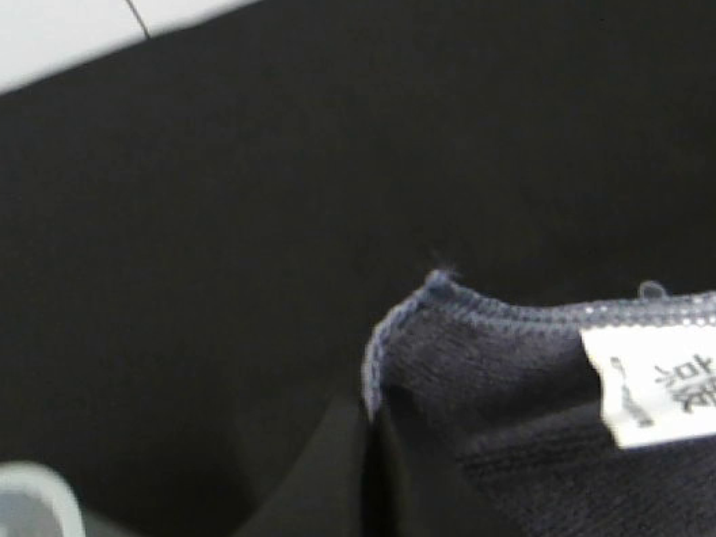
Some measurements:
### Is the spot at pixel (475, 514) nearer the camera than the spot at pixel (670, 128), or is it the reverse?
spot at pixel (475, 514)

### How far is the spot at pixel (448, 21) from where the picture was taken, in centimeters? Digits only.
71.4

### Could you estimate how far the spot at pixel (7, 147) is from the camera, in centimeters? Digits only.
76.7

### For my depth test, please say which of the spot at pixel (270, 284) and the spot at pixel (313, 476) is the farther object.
spot at pixel (270, 284)

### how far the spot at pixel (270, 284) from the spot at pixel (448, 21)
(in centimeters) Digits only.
35.2

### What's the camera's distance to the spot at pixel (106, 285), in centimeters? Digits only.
62.5

